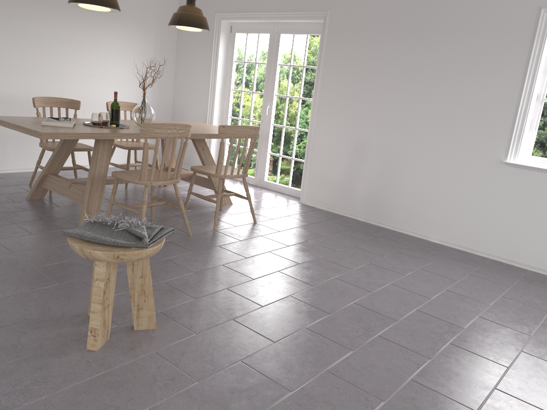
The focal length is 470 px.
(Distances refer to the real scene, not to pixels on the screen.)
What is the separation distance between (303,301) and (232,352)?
2.46ft

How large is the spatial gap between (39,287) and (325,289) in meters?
1.71

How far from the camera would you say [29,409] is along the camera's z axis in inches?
67.5

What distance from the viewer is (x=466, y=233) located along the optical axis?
4.29 metres

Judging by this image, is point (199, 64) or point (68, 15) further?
point (199, 64)

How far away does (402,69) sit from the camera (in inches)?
178

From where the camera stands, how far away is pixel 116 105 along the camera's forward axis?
4169 millimetres

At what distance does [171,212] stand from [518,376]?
10.3 feet

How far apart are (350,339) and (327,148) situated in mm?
2977

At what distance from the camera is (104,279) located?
6.87 ft

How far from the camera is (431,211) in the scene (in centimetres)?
448

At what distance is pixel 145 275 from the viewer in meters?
2.28

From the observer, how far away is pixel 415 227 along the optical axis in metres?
4.60

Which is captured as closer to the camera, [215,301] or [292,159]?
[215,301]

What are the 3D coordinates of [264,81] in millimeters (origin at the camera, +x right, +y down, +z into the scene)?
(-109, -1522, 5855)

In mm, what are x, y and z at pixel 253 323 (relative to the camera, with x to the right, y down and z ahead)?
(-107, 634, 2539)

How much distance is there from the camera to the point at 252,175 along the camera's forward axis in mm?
6197

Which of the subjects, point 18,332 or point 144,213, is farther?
point 144,213

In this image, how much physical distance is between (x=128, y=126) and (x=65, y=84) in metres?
1.82

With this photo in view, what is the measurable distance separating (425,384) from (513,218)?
2410 millimetres

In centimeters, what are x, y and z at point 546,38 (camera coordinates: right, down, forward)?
(217, -132, 376)

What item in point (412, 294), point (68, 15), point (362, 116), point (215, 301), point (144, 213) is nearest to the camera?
point (215, 301)

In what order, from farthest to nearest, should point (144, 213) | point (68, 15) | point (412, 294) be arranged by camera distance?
point (68, 15) > point (144, 213) > point (412, 294)
